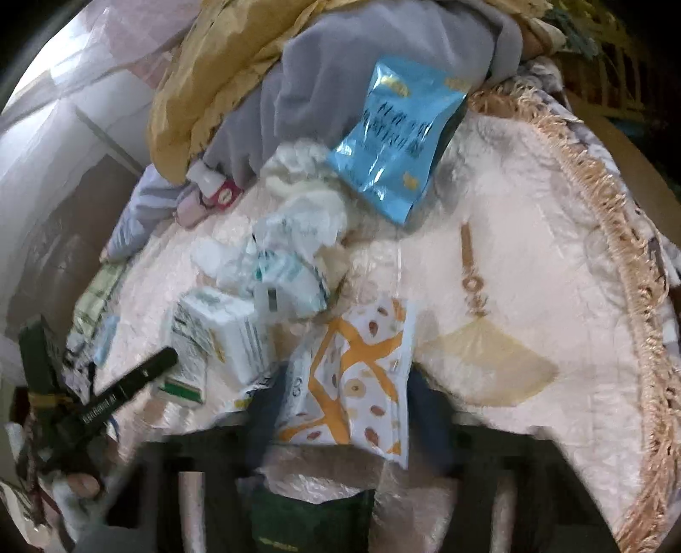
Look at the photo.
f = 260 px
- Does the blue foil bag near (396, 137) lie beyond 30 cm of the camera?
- no
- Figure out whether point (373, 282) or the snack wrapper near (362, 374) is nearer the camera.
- It's the snack wrapper near (362, 374).
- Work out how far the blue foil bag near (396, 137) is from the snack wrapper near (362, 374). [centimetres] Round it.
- The distance is about 15 cm.
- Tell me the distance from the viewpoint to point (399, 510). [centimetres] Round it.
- That's 9 cm.
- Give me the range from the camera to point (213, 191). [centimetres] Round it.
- Close to 38 cm.
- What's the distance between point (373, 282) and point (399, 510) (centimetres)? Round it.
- My estimate is 13 cm.
